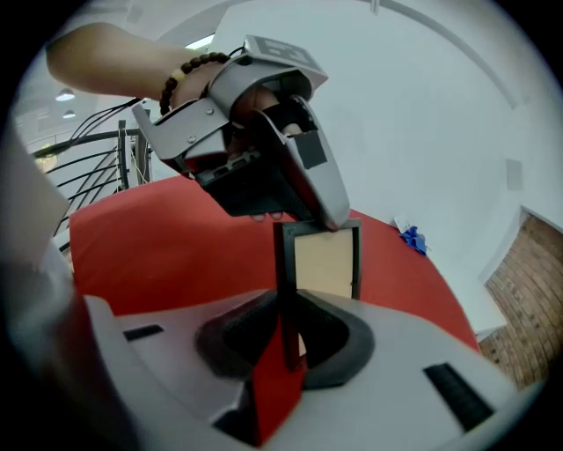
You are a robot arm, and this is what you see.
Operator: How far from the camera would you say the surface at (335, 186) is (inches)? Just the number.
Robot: 4.2
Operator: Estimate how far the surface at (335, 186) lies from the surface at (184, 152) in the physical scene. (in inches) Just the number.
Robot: 5.2
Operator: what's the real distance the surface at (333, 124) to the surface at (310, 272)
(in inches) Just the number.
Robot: 27.4
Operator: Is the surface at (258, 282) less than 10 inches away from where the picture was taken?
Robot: Yep.
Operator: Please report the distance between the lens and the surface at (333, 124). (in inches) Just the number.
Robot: 20.6
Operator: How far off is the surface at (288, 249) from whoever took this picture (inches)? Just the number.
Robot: 3.8
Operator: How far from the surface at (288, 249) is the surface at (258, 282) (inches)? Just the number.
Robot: 5.2
